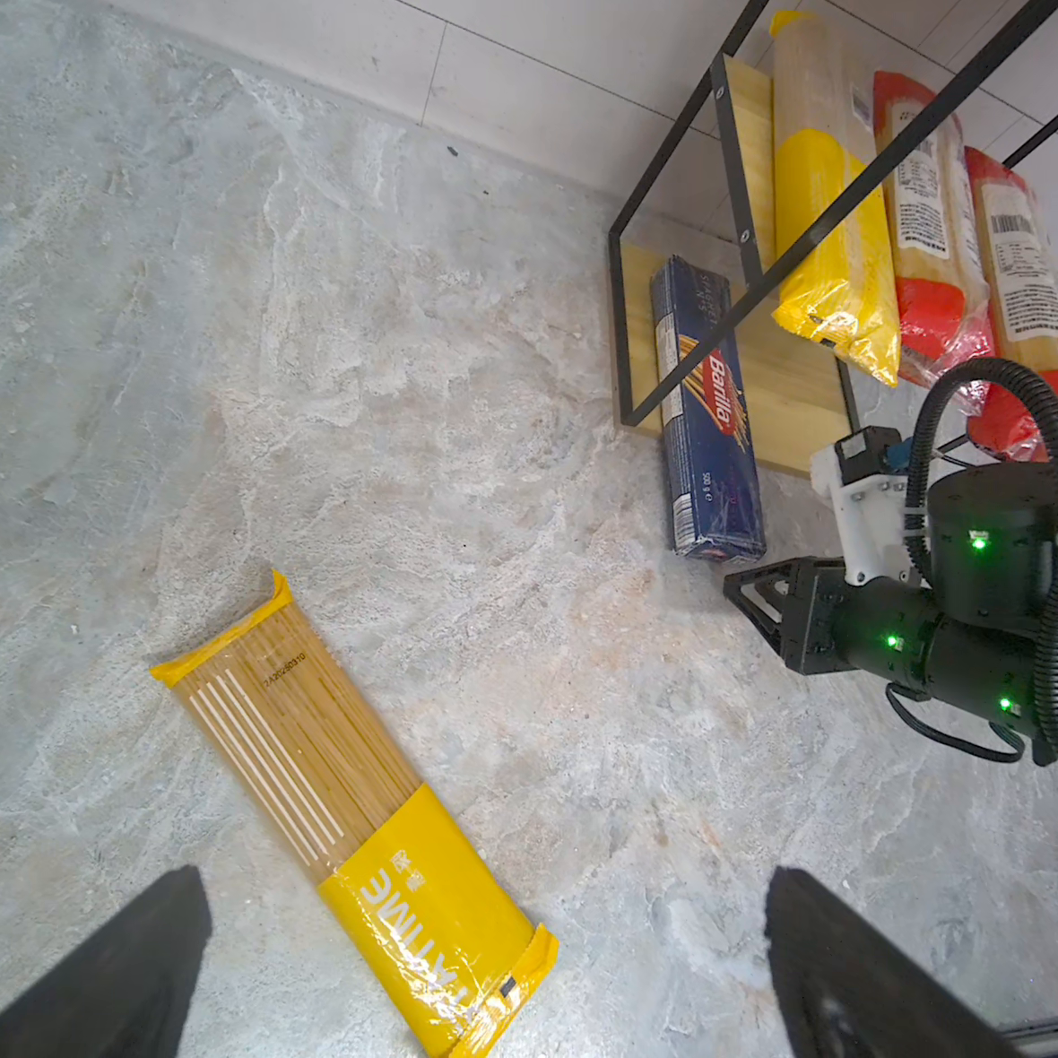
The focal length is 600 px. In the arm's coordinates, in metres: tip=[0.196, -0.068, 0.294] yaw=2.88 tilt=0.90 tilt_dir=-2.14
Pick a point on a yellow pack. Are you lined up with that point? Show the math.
Yellow pack: pixel (342, 802)
Where the gripper would land if lowered straight down: (315, 824)
Error right in the image ≈ 0.014 m
Error up in the image ≈ 0.011 m
Image right, in the arm's axes = (cos(yaw), sin(yaw)) = (cos(2.88), sin(2.88)) = (-0.966, 0.259)
Image up, in the arm's axes = (-sin(yaw), cos(yaw)) = (-0.259, -0.966)
Move = error right × image right + error up × image up = 0.014 × (-0.966, 0.259) + 0.011 × (-0.259, -0.966) = (-0.016, -0.007) m
Target = tip + move = (0.196, -0.068) + (-0.016, -0.007) = (0.180, -0.075) m
Length of the move = √((-0.016)² + (-0.007)²) = 0.017 m
Lined up (within 0.02 m)? 0.017 < 0.02, so yes
